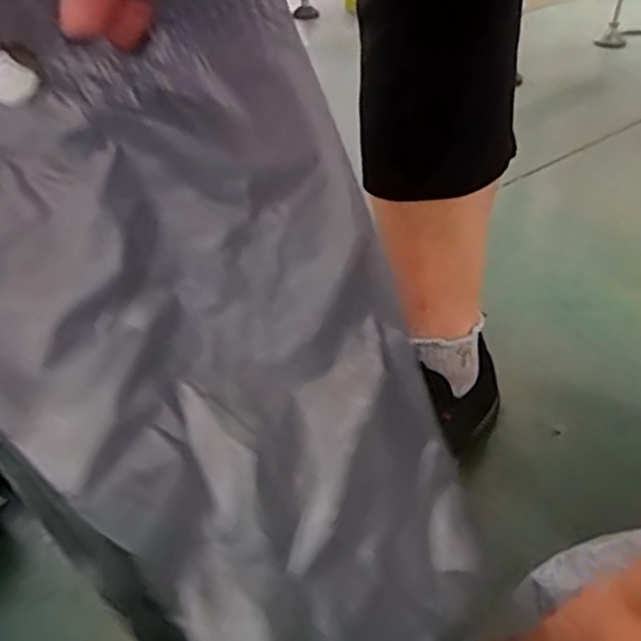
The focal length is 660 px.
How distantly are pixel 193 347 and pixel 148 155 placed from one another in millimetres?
81

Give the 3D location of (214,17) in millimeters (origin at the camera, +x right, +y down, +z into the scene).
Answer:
(-41, -119, 250)

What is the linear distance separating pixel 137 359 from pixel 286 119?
0.386 feet

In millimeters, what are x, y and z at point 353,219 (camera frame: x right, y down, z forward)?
(16, -49, 314)

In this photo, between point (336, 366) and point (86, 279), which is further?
point (336, 366)

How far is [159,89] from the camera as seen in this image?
0.24 metres

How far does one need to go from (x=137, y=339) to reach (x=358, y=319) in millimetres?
115

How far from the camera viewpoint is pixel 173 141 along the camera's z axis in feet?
0.82

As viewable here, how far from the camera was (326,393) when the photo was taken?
0.32 m

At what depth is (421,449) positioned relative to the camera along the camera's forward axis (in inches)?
14.85

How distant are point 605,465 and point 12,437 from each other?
0.52 m

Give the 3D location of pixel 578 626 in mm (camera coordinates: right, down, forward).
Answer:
(132, 154, 347)

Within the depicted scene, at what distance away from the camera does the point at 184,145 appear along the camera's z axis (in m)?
0.25

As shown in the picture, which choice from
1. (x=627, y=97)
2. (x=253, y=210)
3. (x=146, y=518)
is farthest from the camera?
(x=627, y=97)

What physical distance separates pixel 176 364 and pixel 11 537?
0.36 m

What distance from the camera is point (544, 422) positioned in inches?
25.38

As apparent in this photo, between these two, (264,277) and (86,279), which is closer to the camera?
(86,279)

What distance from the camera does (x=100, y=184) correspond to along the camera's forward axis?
0.24 meters

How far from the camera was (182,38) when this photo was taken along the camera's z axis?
245 mm

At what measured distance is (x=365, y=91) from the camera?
16.94 inches

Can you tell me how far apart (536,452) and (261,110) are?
18.47 inches

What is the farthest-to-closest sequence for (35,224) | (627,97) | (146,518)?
(627,97), (146,518), (35,224)
